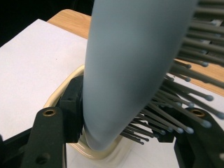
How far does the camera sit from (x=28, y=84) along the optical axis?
0.971 feet

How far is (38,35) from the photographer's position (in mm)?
380

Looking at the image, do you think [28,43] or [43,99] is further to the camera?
[28,43]

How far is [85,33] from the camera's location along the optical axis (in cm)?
40.3

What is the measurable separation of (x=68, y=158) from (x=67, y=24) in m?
0.361

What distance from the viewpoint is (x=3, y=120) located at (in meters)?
0.256

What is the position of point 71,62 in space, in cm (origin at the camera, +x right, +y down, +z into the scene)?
(-8.6, -4.5, 31.9)

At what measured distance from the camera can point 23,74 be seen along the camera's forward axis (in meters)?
0.311

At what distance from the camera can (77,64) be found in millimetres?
315

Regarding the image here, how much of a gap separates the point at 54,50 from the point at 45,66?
47 mm

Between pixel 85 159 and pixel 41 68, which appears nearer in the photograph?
pixel 85 159

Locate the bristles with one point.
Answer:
(186,113)

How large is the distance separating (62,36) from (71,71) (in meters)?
0.119

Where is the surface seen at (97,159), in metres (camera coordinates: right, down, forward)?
(-0.020, 0.099, 0.198)

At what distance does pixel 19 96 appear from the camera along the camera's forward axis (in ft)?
0.924

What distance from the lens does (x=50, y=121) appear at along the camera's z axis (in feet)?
0.210

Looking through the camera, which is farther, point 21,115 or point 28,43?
point 28,43

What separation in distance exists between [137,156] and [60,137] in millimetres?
185
